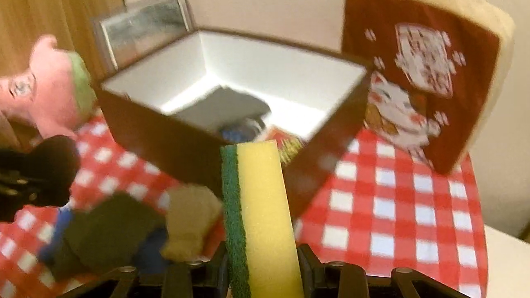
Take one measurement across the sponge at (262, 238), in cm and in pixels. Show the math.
True size ≈ 3.0 cm
Endpoints: (226, 242), (294, 236)
Apparent size = √((294 - 226)² + (242 - 236)²) = 68 px
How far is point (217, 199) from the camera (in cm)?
36.1
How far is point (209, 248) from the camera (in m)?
0.342
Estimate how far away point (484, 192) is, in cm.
72.7
